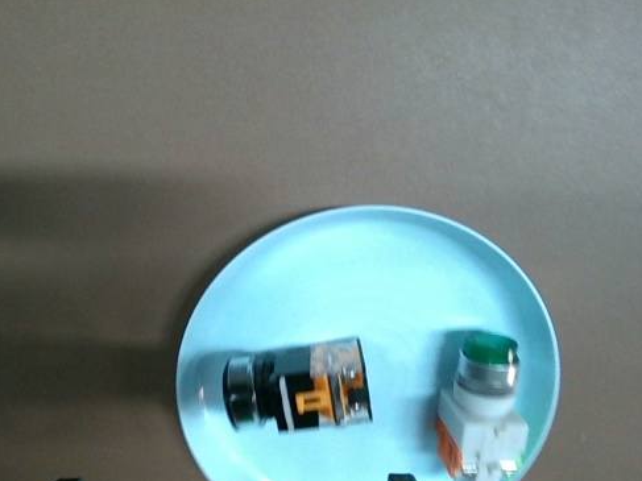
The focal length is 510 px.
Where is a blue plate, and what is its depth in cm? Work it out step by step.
Pixel: (401, 278)
Opposite edges: (183, 430), (550, 323)
Apparent size = sqrt((550 - 183)^2 + (430 - 323)^2) = 382 px
True size: about 18.4 cm
Depth = focal length * true size / apparent size = 510 * 18.4 / 382 = 24.6 cm
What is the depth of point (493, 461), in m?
0.235
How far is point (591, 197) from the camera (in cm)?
23.4
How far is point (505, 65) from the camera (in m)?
0.218
